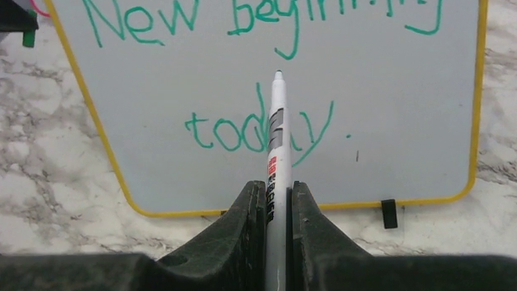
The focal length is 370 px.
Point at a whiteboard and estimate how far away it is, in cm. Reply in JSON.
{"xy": [369, 35], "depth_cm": 28.3}
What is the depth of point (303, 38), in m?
0.290
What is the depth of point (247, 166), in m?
0.350
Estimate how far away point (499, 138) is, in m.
0.392
